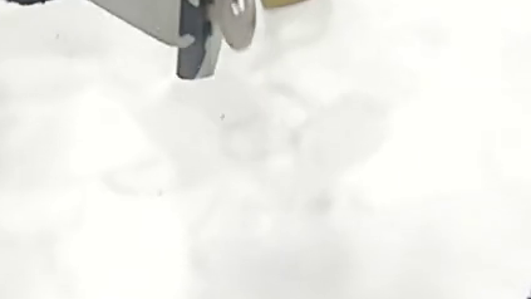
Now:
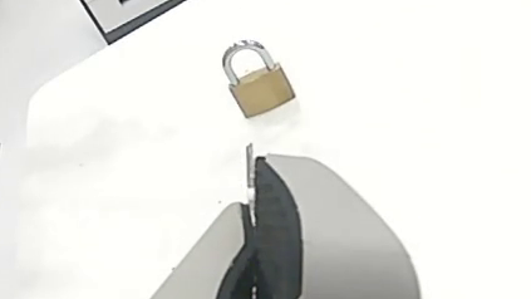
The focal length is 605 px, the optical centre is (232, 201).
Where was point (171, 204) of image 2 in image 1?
[164, 108]
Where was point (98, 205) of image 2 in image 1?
[77, 93]
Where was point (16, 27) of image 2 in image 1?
out of view
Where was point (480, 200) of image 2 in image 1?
out of view
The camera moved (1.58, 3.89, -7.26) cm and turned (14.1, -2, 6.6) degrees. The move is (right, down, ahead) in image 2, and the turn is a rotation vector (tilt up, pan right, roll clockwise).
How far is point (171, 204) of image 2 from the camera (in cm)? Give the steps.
In image 1: (164, 108)
Lens distortion: small
Without the rotation = (164, 108) rotated by (-14.1, 2, -6.6) degrees = (184, 265)
Disparity in y = 265 - 204 = 61 px
Pixels from centre = 265 - 201 = 64 px
Depth = (focal length × move down - pixels from centre × move ahead) / disparity = (605 × 3.89 - 64 × (-7.26)) / 61 = (2353.45 - (-464.64)) / 61 = 2818.09 / 61 = 46.2 cm
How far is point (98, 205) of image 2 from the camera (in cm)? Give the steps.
In image 1: (77, 93)
Lens distortion: small
Without the rotation = (77, 93) rotated by (-14.1, 2, -6.6) degrees = (98, 260)
Disparity in y = 260 - 205 = 55 px
Pixels from centre = 260 - 201 = 59 px
Depth = (focal length × move down - pixels from centre × move ahead) / disparity = (605 × 3.89 - 59 × (-7.26)) / 55 = (2353.45 - (-428.34)) / 55 = 2781.79 / 55 = 50.6 cm
